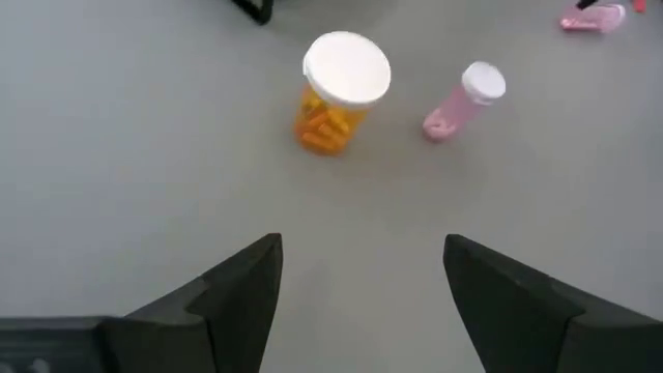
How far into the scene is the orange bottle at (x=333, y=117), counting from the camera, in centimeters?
18.1 cm or so.
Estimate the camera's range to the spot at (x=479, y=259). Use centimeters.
8.5 cm.
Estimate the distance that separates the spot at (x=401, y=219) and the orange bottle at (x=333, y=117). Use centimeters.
Just about 8.4 cm.
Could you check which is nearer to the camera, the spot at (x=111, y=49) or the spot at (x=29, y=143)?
Closer: the spot at (x=29, y=143)
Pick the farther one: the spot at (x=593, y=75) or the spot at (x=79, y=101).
It would be the spot at (x=593, y=75).
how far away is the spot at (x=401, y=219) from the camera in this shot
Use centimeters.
I'd say 22.1 cm.
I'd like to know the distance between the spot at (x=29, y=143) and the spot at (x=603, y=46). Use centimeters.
50.0 cm or so.
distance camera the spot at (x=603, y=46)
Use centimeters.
It's 35.4 cm away.
